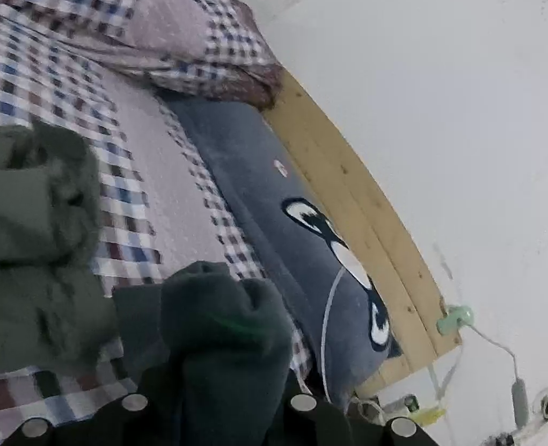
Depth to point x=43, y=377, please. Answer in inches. Approximately 7.8 inches.
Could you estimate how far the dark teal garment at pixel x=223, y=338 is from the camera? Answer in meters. 0.091 meters.
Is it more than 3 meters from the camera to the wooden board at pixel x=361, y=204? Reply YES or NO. NO
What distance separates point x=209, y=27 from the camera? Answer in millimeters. About 775 millimeters from the camera.
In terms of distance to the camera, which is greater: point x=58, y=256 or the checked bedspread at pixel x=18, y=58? The checked bedspread at pixel x=18, y=58 is more distant.
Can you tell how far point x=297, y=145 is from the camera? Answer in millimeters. Maybe 1174 millimeters.
